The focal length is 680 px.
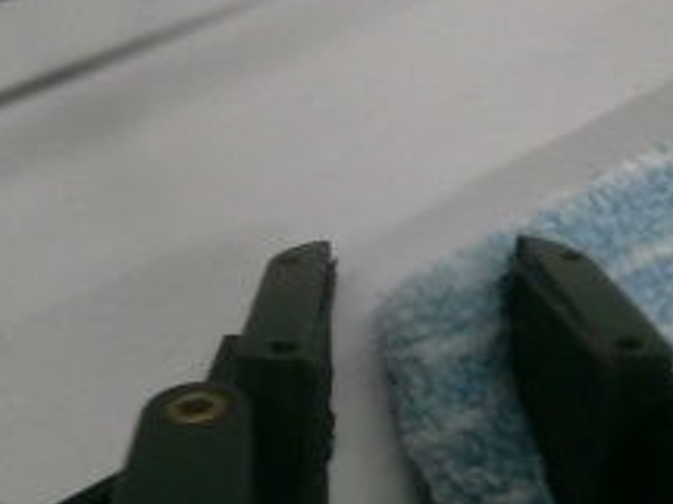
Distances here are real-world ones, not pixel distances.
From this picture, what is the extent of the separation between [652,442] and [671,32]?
0.120 metres

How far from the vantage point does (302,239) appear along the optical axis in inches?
4.83

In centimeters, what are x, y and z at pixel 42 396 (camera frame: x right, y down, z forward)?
(-4.6, 2.2, 10.6)

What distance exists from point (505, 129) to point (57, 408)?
0.320 ft

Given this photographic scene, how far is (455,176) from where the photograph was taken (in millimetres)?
133

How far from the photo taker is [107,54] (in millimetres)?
131

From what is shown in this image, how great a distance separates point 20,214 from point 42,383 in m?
0.030

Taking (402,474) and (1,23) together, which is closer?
(402,474)

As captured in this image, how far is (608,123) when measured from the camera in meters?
0.143

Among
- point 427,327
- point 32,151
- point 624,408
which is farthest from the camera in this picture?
point 32,151

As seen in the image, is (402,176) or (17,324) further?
(402,176)

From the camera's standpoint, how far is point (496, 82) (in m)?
0.143

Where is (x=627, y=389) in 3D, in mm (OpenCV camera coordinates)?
(30, 14, 70)

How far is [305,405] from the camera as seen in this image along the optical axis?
72 mm

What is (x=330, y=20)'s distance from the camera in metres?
0.142

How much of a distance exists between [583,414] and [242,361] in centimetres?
3.8

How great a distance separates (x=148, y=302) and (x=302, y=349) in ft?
0.162

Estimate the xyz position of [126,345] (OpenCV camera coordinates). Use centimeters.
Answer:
(-3.4, 1.5, 11.1)

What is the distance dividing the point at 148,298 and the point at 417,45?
0.250ft

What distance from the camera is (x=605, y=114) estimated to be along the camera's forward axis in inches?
5.67

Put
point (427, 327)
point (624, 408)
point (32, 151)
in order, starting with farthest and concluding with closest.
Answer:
point (32, 151)
point (427, 327)
point (624, 408)

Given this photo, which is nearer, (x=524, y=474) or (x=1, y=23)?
(x=524, y=474)

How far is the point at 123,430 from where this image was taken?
0.106 meters
